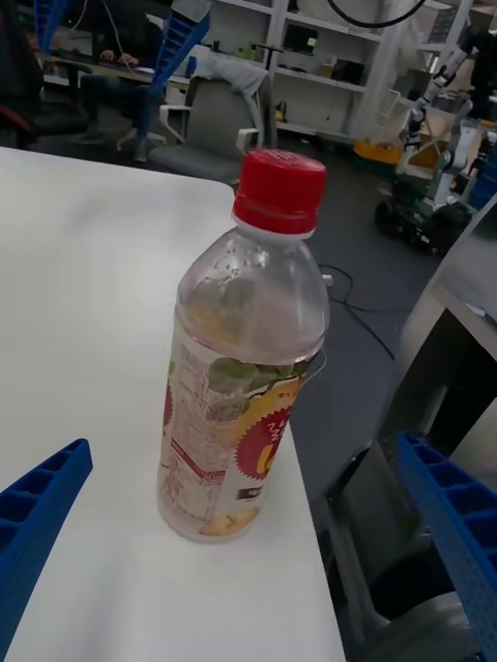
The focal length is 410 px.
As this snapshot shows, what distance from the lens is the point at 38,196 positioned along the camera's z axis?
0.602 metres

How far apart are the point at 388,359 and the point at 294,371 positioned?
72.68 inches

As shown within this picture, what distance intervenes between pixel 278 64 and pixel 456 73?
237.9 centimetres

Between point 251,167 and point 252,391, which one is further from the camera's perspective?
point 252,391

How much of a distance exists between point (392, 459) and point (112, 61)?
11.252 ft

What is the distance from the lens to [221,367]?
0.163m

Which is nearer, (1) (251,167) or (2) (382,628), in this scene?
(1) (251,167)

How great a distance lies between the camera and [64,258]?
0.476m

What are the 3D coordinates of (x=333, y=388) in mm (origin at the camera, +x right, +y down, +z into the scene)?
(359, 228, 1683)

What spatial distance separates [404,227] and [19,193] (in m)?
3.057

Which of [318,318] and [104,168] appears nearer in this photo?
[318,318]

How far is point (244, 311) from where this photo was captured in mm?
155

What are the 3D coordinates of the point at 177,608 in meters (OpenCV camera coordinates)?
(-0.037, 0.147, 0.215)

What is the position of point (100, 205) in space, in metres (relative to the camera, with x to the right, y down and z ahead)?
(-0.223, -0.195, 0.618)

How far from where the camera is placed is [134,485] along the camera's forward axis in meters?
0.266

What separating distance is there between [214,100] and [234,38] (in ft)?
8.924

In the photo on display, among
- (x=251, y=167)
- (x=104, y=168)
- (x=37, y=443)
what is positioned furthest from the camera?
(x=104, y=168)

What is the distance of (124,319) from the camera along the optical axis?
1.324 feet

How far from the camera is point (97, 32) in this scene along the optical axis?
2.807 metres

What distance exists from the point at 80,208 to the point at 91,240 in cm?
10.6

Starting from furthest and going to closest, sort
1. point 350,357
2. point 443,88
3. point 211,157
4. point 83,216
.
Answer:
point 443,88 → point 211,157 → point 350,357 → point 83,216

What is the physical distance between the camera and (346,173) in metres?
4.569

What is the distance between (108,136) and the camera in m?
3.622
